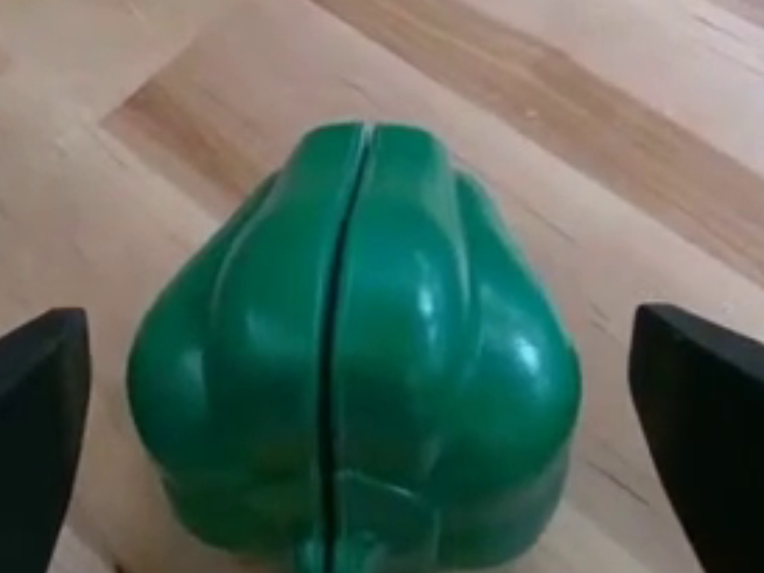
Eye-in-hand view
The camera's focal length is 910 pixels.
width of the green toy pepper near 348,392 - 1.9 inches.
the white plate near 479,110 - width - Not in frame.
